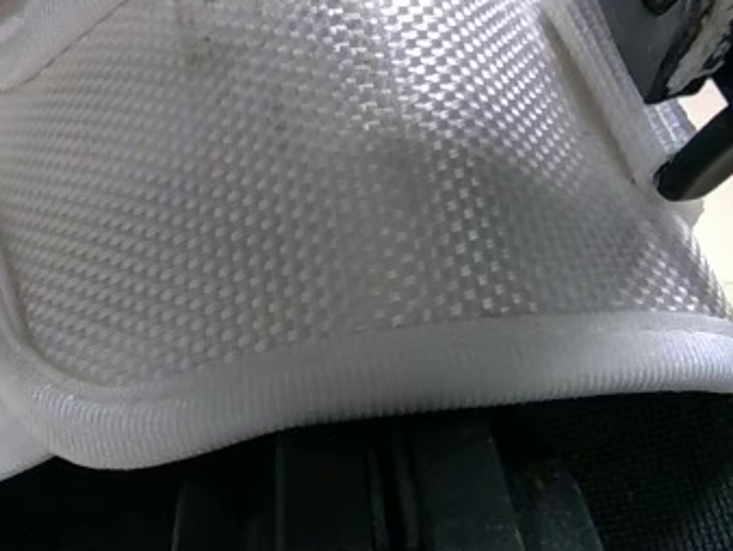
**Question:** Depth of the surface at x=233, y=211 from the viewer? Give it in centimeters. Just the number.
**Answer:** 7.3

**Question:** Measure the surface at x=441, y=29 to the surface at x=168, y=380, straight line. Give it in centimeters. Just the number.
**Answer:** 4.2

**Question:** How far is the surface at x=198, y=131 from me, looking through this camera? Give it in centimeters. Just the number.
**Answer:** 7.7

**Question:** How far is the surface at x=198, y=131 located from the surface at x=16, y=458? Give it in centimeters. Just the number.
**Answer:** 3.7

